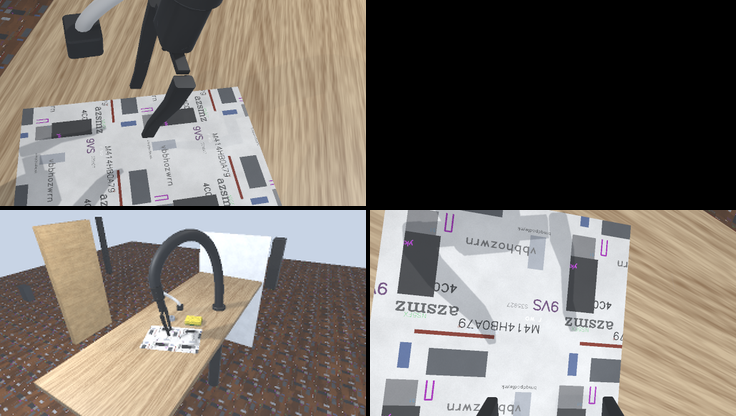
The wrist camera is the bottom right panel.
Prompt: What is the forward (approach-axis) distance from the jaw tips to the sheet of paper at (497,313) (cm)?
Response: 6

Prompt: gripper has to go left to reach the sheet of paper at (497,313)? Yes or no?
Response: Yes.

